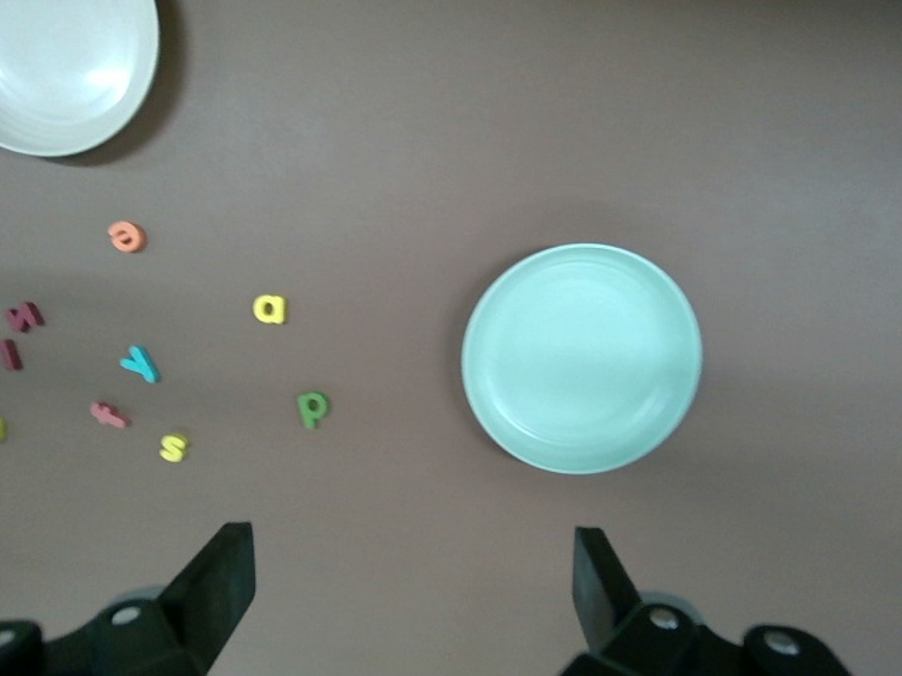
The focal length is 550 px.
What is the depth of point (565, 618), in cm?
53.0
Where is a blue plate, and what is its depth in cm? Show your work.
Pixel: (581, 359)
Opposite edges: (462, 358), (701, 358)
Apparent span = 701 − 462 = 239 px
True span ≈ 20.0 cm
Depth = focal length × true span ÷ apparent span = 550 × 20.0 ÷ 239 = 46.0 cm
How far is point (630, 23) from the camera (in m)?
0.434
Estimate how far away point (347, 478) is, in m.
0.512
